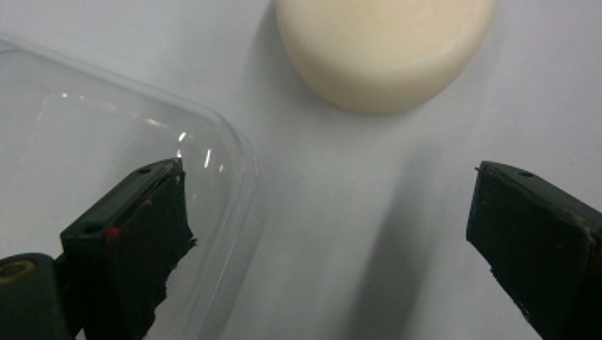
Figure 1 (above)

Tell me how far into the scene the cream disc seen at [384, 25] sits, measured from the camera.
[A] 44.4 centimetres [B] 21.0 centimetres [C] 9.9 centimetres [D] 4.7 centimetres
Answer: [C]
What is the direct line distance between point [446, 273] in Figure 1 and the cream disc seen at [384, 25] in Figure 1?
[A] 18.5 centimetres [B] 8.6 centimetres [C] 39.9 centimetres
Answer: [B]
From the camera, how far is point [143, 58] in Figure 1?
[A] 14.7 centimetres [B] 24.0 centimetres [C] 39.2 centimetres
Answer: [A]
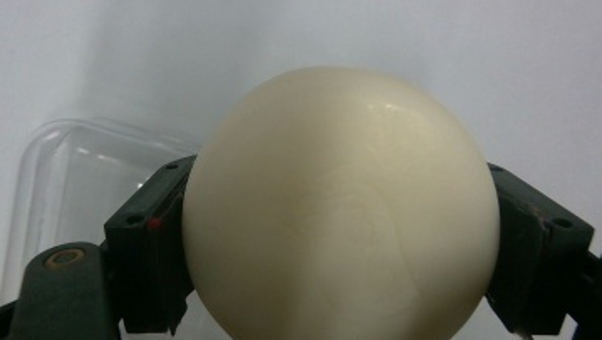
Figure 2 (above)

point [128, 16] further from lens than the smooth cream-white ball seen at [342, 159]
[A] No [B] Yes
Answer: [B]
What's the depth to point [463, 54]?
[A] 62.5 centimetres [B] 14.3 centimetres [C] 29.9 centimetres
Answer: [B]
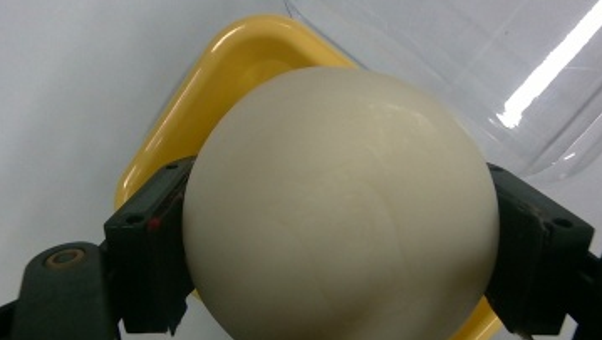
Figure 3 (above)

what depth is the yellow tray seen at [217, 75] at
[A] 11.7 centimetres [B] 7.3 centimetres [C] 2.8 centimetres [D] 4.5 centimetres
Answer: [A]
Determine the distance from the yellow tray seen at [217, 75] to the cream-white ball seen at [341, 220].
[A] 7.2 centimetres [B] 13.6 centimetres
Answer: [A]
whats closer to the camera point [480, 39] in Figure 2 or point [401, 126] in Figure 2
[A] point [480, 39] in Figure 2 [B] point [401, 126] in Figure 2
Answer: [B]
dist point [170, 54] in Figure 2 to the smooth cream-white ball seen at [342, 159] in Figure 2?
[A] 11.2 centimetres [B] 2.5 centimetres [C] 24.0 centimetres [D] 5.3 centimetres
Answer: [A]
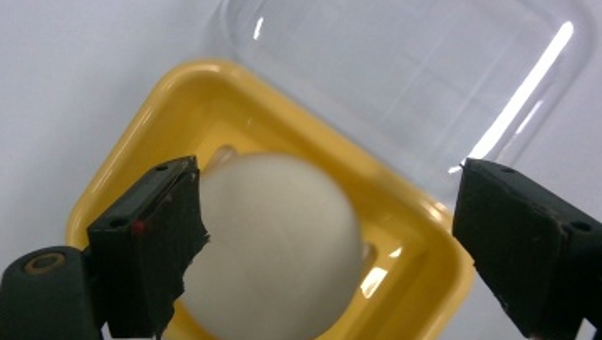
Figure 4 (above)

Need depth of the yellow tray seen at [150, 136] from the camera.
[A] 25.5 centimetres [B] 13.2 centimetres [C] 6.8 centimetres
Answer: [B]
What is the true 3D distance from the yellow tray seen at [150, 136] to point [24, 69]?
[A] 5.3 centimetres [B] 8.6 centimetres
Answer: [B]
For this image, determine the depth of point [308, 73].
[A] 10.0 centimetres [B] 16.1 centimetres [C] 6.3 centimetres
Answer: [B]
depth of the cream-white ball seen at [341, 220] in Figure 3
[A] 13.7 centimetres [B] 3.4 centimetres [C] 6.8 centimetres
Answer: [C]
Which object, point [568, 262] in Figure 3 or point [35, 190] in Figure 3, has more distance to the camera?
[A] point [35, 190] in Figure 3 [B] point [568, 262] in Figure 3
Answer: [A]
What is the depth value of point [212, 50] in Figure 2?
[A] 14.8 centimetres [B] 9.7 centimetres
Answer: [A]
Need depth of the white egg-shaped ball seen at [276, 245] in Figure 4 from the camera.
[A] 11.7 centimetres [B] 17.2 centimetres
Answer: [A]
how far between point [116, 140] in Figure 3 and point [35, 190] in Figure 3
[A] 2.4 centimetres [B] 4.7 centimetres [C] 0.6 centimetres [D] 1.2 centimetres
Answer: [B]
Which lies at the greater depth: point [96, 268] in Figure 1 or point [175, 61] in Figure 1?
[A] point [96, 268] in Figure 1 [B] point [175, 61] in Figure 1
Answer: [B]
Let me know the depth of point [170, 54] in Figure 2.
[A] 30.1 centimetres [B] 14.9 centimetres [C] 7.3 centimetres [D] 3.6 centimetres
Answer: [B]
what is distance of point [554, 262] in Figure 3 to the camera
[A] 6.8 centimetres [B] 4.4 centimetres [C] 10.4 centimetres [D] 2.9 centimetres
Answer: [A]
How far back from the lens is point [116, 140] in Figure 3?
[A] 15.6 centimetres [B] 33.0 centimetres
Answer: [A]
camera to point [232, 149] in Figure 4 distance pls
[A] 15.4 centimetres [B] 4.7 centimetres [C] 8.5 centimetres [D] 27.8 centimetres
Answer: [A]
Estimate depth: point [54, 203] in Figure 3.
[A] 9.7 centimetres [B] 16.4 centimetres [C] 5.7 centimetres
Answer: [B]
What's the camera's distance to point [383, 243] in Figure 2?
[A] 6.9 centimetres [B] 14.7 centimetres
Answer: [A]
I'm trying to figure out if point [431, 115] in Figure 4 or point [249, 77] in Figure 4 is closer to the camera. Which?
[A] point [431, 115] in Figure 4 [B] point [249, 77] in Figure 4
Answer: [B]
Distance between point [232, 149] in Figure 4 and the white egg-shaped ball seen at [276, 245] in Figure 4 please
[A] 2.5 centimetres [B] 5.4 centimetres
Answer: [B]
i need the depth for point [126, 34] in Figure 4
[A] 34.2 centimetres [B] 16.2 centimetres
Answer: [B]
